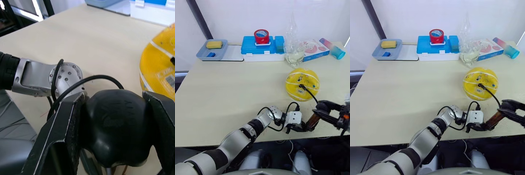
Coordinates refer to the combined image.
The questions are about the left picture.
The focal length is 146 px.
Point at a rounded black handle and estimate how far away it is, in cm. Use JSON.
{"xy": [116, 125], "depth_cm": 7.1}
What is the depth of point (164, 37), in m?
0.232
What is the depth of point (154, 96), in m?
0.083
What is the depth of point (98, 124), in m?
0.072
